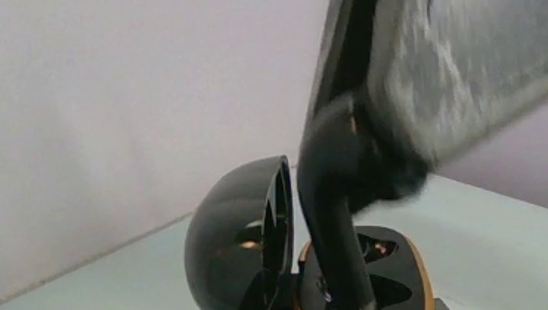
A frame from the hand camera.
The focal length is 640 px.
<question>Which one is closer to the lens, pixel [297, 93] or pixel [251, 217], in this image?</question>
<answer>pixel [251, 217]</answer>
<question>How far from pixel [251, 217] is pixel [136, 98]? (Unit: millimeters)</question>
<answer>606</answer>
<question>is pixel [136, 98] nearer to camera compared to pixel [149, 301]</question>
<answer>no</answer>
